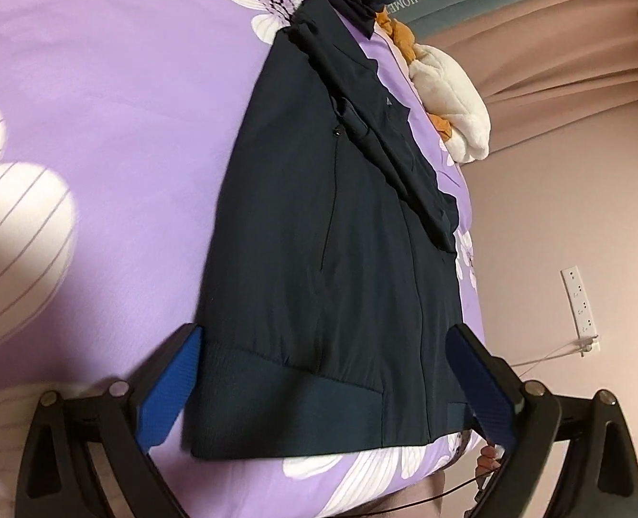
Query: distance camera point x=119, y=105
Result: around 9.5 centimeters
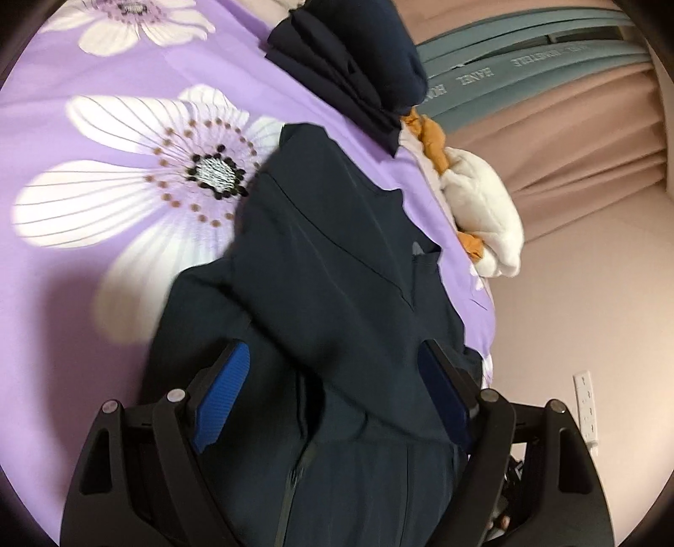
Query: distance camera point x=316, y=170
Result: around 20.7 centimeters
